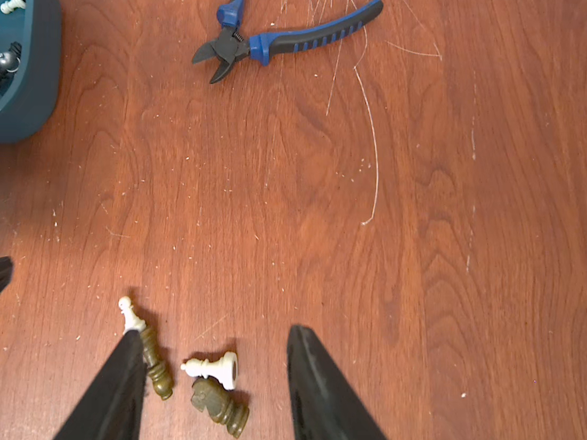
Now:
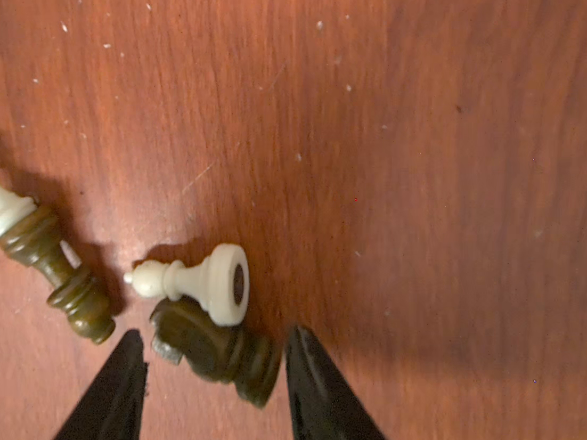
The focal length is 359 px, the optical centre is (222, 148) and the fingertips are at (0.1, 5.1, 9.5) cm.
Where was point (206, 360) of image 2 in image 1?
[215, 411]
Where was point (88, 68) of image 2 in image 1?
[180, 265]
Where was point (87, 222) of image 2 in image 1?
[165, 336]
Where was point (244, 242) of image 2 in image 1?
[237, 353]
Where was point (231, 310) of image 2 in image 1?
[231, 383]
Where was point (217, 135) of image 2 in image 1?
[230, 302]
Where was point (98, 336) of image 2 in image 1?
[165, 395]
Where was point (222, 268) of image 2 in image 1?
[228, 362]
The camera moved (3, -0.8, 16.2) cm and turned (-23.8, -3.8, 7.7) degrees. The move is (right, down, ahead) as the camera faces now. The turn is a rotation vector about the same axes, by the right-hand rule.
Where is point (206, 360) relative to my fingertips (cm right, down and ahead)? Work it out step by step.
Match in image 1: (215, 411)
Lens distortion: small, but non-square pixels can throw off triangulation
Depth ≈ 9.6 cm
Right of the camera ≈ -0.4 cm
Down from the camera ≈ 5.3 cm
From the fingertips = (right, down, depth) - fingertips = (-0.4, 5.3, 9.6) - (0.1, 5.1, 9.5) = (-0.5, 0.2, 0.1) cm
Between the fingers? yes
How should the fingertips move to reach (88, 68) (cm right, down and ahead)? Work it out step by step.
Match in image 1: (180, 265)
Lens distortion: small
With the camera's turn undone = (180, 265) rotated by (23.8, 3.8, -7.7) degrees = (211, 115)
Shift in x = 211 - 88 = 123 px
Pixels from centre = 211 - 222 = -11 px
Depth = (focal length × move right - pixels from centre × move ahead) / shift = (359 × 3 - (-11) × 16.2) / 123 = (1077 - (-178.2)) / 123 = 1255.2 / 123 = 10.2 cm
Right of the camera ≈ -3.8 cm
Down from the camera ≈ -2.1 cm
From the fingertips = (right, down, depth) - fingertips = (-3.8, -2.1, 10.2) - (0.1, 5.1, 9.5) = (-3.9, -7.2, 0.7) cm
Between the fingers? no
